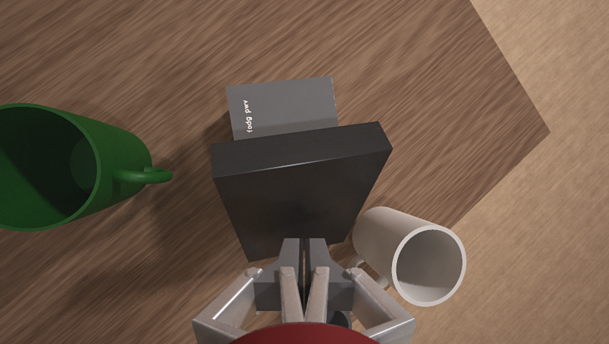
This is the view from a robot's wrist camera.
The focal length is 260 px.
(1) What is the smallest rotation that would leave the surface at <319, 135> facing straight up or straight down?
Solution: approx. 37 degrees
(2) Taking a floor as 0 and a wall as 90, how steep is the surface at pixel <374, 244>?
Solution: approx. 89 degrees
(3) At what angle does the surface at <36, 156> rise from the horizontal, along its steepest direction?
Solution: approx. 87 degrees
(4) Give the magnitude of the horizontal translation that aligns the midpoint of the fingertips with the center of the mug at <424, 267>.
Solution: approx. 145 mm
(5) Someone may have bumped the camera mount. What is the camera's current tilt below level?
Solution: approx. 79 degrees
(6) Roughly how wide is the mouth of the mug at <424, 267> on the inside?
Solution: approx. 70 mm
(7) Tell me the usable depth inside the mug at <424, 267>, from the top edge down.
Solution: approx. 96 mm
